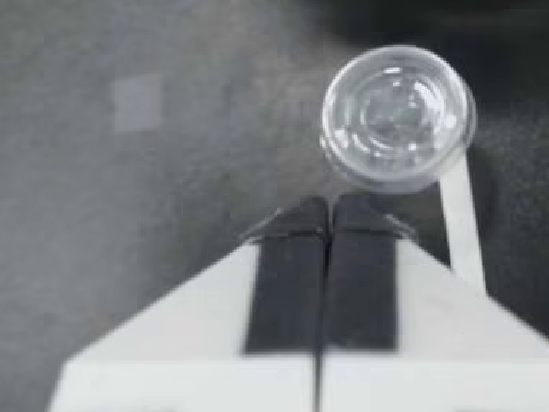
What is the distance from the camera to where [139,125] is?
32.5cm

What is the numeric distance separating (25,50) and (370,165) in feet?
0.463

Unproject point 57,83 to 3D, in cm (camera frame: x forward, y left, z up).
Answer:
(33.8, 7.8, 4.4)

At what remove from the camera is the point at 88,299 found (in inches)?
12.11

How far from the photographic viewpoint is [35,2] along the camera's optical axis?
35.2cm

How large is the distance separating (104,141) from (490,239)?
13.6 centimetres

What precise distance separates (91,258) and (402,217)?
0.343 feet

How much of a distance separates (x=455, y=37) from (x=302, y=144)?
63 millimetres

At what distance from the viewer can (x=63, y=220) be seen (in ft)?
1.047

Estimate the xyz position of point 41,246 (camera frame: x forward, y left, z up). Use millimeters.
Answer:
(318, 79, -14)

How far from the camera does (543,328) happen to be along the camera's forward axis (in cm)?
27.1

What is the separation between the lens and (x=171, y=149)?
0.319 m

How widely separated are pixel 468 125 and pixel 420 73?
0.022 m

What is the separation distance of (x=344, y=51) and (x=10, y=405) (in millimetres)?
160

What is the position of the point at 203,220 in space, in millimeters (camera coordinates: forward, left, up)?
(308, 23, -5)

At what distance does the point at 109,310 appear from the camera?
30.5 cm

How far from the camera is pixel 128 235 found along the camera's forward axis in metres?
0.312

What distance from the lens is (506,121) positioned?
295 millimetres
